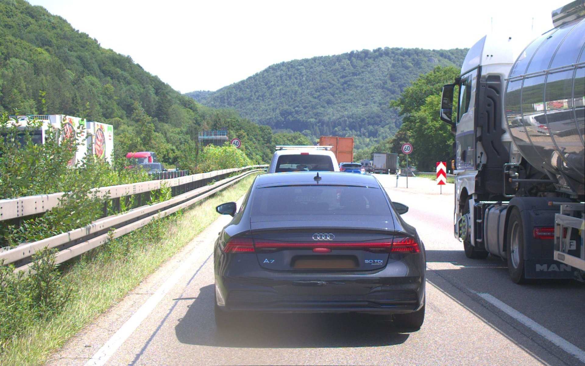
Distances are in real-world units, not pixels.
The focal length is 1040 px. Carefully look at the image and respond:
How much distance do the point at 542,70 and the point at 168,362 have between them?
7163mm

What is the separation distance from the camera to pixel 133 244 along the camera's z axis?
14114 millimetres

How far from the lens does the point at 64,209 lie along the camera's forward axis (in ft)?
37.9

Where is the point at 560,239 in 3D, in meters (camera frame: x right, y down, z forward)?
(3.12, 0.69, 12.04)

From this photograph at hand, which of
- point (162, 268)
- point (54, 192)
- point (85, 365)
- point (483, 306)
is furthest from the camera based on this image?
point (162, 268)

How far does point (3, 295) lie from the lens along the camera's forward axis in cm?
747

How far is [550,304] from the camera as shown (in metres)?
11.0

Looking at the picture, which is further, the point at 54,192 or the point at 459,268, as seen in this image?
the point at 459,268

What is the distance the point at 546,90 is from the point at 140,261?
5604 mm

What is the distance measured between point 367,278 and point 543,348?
1.54m

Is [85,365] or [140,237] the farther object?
[140,237]

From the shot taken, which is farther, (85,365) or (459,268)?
(459,268)

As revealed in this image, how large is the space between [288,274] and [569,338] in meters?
2.58

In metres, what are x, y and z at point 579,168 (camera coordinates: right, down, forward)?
(3.62, -0.13, 13.08)

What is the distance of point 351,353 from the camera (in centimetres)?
806

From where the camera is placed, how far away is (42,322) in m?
8.63

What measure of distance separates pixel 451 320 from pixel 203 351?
8.95ft

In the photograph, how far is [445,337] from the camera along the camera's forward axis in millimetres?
8958

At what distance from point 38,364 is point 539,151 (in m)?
8.50

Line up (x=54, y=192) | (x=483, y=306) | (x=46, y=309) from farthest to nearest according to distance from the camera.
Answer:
(x=54, y=192) > (x=483, y=306) > (x=46, y=309)

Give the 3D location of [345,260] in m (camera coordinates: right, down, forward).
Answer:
(0.44, 0.64, 8.33)

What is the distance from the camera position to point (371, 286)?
8.15 m

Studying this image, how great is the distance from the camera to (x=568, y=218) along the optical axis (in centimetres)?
1209
